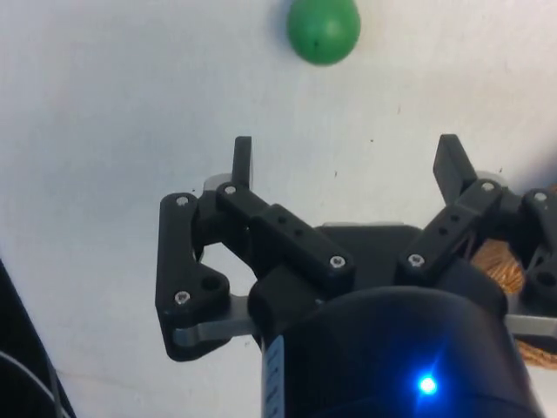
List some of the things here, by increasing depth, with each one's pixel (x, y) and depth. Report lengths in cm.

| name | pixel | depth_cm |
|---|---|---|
| green ball | [324, 32] | 29.5 |
| brown wicker basket | [494, 258] | 41.2 |

